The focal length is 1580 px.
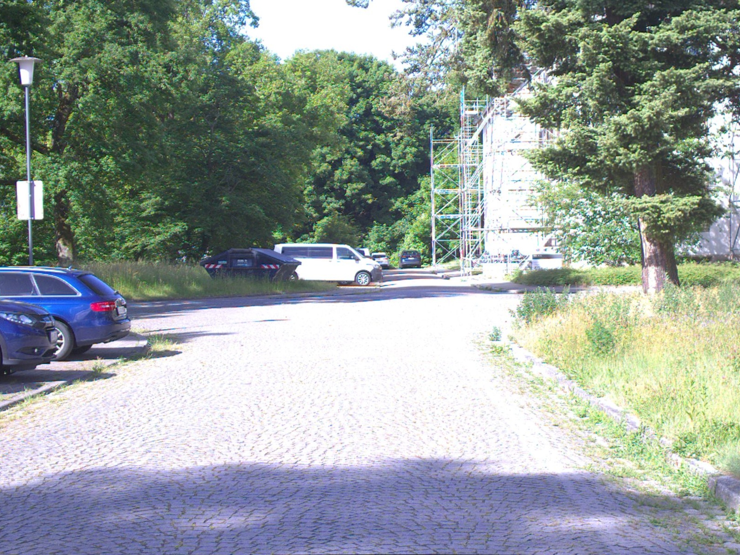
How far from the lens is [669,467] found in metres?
11.7

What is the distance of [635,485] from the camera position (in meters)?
10.7

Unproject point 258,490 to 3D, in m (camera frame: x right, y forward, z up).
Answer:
(-0.71, 10.05, -1.33)

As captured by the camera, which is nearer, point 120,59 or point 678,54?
point 678,54

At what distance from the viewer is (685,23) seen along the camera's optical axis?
30.9 metres

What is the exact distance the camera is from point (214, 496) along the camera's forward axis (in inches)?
384

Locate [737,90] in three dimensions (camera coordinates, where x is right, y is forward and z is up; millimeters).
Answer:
(7250, 31123, 3666)

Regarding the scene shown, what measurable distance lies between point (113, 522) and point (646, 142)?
2306 cm

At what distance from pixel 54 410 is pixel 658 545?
944 centimetres

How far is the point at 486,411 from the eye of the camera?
15.3 metres

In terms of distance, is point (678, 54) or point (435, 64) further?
point (435, 64)

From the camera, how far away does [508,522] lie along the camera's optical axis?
8.85 m

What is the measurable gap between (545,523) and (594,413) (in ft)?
21.2

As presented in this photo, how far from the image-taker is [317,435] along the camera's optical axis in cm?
1292

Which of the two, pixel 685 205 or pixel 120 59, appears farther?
pixel 120 59

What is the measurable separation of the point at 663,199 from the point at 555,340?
8.93 metres

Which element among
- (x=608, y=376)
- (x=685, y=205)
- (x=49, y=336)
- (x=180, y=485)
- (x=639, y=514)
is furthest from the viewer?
(x=685, y=205)

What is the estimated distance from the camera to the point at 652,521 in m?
9.14

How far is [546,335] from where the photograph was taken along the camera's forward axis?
2513 centimetres

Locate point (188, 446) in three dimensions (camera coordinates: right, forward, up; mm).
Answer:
(-1390, 12204, -1291)

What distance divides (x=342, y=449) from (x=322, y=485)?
179 centimetres

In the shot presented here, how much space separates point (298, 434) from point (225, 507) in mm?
3585

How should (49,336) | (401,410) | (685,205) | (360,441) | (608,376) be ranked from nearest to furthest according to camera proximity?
(360,441) < (401,410) < (608,376) < (49,336) < (685,205)
